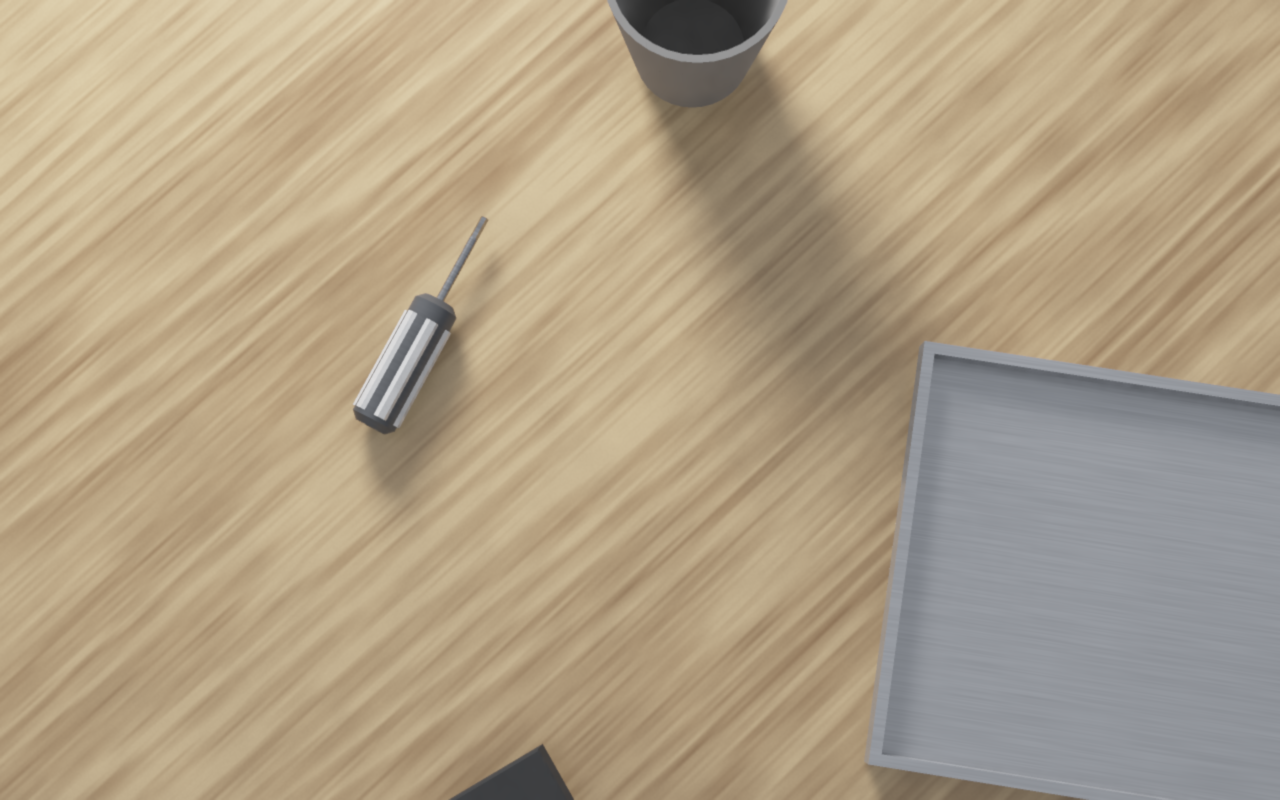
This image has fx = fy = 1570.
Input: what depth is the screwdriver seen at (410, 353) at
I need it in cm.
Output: around 64.7 centimetres
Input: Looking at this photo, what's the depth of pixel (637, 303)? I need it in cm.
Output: around 67.0 centimetres
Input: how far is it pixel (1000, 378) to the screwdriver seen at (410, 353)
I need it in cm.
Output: around 24.8 centimetres
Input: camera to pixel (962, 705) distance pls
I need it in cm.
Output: around 64.2 centimetres
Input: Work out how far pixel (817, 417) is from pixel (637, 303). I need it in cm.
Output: around 9.1 centimetres
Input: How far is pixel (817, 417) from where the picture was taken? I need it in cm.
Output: around 66.3 centimetres
